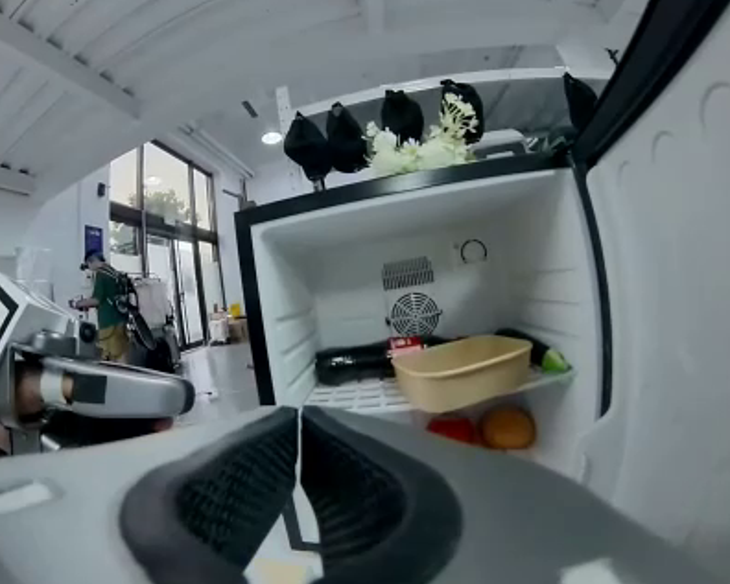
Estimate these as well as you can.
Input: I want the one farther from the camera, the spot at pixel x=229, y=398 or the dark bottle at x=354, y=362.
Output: The spot at pixel x=229, y=398
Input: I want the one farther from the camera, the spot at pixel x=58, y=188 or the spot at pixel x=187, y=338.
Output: The spot at pixel x=187, y=338
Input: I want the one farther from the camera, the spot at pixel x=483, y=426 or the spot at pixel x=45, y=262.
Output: The spot at pixel x=45, y=262
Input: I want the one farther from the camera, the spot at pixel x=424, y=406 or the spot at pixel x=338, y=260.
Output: The spot at pixel x=338, y=260
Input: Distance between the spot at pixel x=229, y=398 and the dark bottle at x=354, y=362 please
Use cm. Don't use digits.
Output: Two hundred forty-seven centimetres
